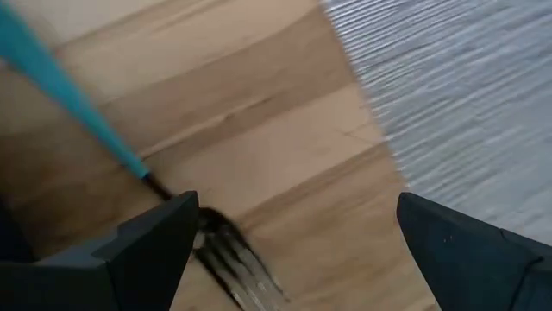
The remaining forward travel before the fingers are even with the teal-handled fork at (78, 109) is 25 millimeters.
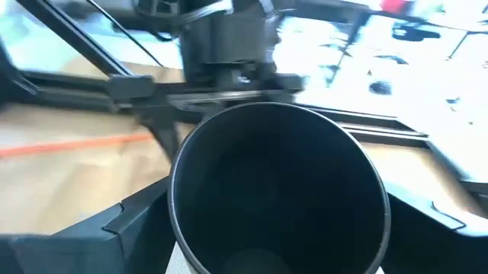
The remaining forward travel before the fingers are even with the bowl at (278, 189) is 16 millimeters.
